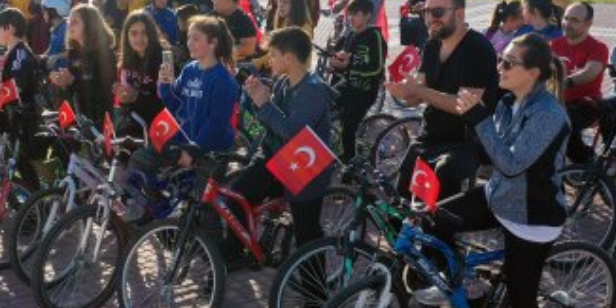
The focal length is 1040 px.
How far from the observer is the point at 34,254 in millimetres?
6870

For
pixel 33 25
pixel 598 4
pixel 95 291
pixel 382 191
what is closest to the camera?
pixel 382 191

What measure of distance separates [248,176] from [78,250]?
1175 mm

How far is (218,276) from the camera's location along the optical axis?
6063mm

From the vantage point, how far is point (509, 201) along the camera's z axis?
5.21m

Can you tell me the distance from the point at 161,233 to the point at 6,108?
2.54 metres

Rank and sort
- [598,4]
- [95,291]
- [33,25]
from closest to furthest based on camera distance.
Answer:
[95,291], [33,25], [598,4]

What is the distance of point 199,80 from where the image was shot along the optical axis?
6860mm

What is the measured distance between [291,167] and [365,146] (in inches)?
184

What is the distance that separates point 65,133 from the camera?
6951 mm

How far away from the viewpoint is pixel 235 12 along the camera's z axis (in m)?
10.7

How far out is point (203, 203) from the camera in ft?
19.9

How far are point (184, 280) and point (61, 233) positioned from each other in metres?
0.85

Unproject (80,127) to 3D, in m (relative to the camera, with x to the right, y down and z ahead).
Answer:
(-1.51, -0.18, 6.86)

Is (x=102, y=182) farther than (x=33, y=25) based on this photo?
No

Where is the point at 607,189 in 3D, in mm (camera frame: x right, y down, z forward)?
(2236, 272, 8009)

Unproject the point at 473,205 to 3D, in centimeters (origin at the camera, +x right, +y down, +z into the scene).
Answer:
(87, 27, 559)

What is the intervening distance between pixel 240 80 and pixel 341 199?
12.1 feet

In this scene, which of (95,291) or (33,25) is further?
(33,25)

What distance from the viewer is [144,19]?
26.0 ft

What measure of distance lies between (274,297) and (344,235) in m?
0.51

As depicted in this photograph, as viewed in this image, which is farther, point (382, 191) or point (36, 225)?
point (36, 225)

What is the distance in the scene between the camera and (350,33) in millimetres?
9219
